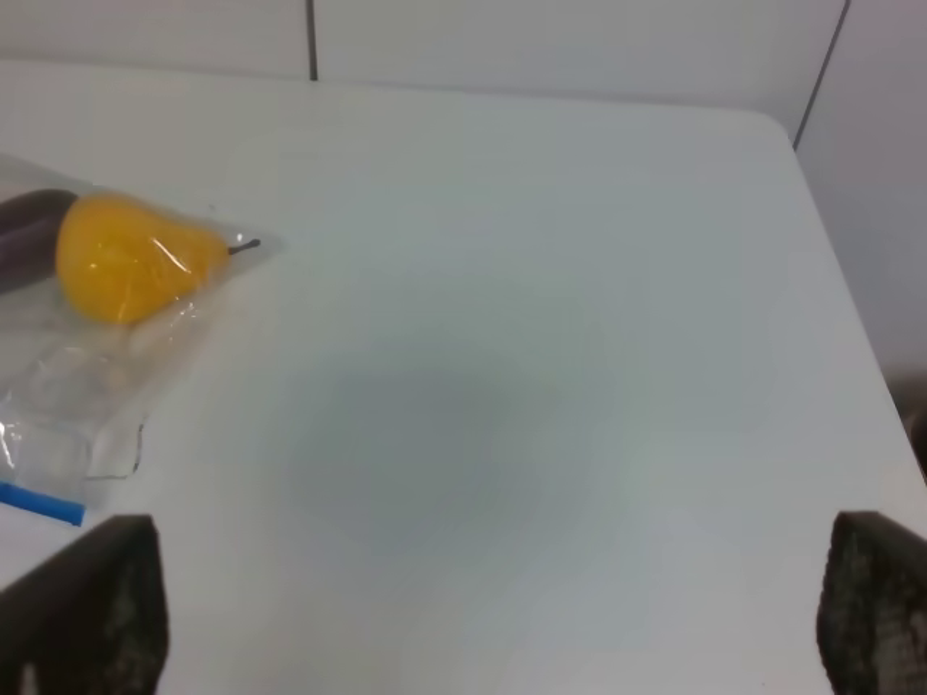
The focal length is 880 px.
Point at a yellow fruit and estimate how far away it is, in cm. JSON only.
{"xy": [126, 259], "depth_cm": 49.2}
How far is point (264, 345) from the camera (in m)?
0.505
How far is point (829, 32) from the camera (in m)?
0.683
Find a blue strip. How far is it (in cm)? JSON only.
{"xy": [21, 498], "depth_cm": 42.5}
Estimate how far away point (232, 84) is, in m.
0.684
